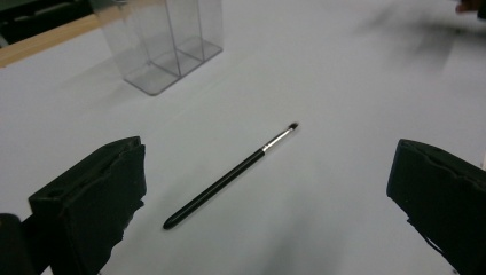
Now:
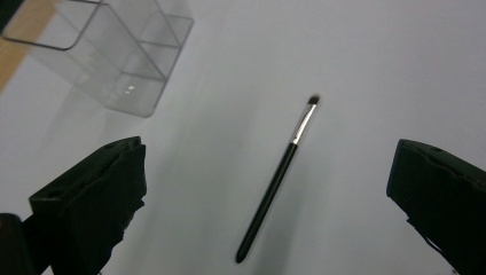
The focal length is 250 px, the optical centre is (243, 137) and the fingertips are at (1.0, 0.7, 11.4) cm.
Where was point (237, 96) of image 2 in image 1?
[231, 106]
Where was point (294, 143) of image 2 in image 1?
[263, 150]
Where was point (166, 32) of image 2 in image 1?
[198, 50]
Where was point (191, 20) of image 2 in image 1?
[221, 48]
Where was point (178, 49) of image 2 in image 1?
[201, 62]
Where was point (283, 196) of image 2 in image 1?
[237, 187]
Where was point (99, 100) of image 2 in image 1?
[122, 73]
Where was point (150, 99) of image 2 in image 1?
[161, 85]
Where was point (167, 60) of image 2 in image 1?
[189, 65]
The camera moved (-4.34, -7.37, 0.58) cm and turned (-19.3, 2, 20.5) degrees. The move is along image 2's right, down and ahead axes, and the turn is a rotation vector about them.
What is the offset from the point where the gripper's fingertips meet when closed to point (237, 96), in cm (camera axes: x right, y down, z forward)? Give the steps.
In image 1: (231, 106)
Lens distortion: small
With the camera's turn undone = (231, 106) rotated by (19.3, -2, -20.5) degrees = (193, 24)
Shift in y = 24 - 96 = -72 px
Pixels from centre = 24 - 137 = -113 px
Depth = (focal length * move down - pixels from centre * move ahead) / shift = (250 * (-7.37) - (-113) * 0.58) / (-72) = (-1842.5 - (-65.54)) / (-72) = -1776.96 / (-72) = 24.7 cm
Right of the camera = (x - centre x) * depth / focal length = (237 - 243) * 24.7 / 250 = -0.6 cm
Down from the camera = (y - centre y) * depth / focal length = (96 - 137) * 24.7 / 250 = -4.1 cm
From the fingertips = (right, down, depth) - fingertips = (-0.6, -4.1, 24.7) - (1.0, 0.7, 11.4) = (-1.6, -4.8, 13.3) cm
Between the fingers? no
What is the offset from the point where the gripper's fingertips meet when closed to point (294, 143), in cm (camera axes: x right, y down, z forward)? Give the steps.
In image 1: (263, 150)
Lens distortion: small
With the camera's turn undone = (263, 150) rotated by (19.3, -2, -20.5) degrees = (243, 59)
Shift in y = 59 - 143 = -84 px
Pixels from centre = 59 - 137 = -78 px
Depth = (focal length * move down - pixels from centre * move ahead) / shift = (250 * (-7.37) - (-78) * 0.58) / (-84) = (-1842.5 - (-45.24)) / (-84) = -1797.26 / (-84) = 21.4 cm
Right of the camera = (x - centre x) * depth / focal length = (294 - 243) * 21.4 / 250 = 4.4 cm
Down from the camera = (y - centre y) * depth / focal length = (143 - 137) * 21.4 / 250 = 0.5 cm
From the fingertips = (right, down, depth) - fingertips = (4.4, 0.5, 21.4) - (1.0, 0.7, 11.4) = (3.4, -0.2, 10.0) cm
Between the fingers? no
